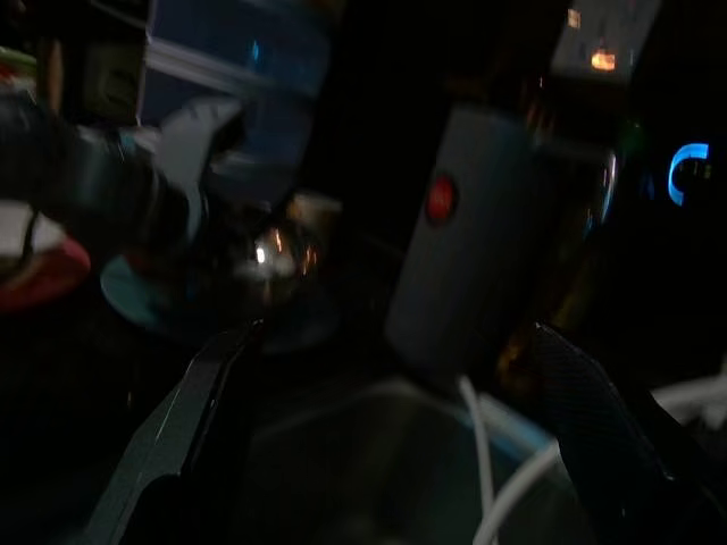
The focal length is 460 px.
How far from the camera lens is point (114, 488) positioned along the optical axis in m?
0.063

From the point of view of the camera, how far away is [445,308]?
42.3 centimetres

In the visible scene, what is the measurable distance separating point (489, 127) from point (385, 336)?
228mm

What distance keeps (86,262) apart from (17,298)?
0.203 ft

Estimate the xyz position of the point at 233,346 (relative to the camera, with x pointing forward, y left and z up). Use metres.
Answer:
(0.088, 0.025, -0.015)

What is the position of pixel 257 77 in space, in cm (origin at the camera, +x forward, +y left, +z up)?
(57.8, 13.3, 24.1)

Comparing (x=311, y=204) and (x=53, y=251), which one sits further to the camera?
(x=311, y=204)

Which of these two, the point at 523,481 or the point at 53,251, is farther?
the point at 53,251

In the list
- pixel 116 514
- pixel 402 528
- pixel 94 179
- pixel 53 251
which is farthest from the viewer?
pixel 402 528

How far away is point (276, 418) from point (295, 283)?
0.107 metres

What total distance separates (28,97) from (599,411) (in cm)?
29.6

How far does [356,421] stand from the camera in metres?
0.413

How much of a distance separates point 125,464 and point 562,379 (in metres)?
0.081

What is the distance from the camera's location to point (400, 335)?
0.451 m

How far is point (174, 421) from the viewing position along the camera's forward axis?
71 millimetres

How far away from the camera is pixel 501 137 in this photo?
1.230ft

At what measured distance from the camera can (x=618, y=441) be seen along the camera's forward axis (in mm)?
76

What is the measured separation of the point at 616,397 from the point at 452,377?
37.7 centimetres

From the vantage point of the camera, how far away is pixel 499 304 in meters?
0.423

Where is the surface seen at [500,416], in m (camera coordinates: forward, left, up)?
(0.422, -0.129, -0.138)

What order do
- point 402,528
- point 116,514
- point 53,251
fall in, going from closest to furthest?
point 116,514
point 53,251
point 402,528

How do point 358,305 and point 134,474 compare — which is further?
point 358,305

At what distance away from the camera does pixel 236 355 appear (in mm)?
86
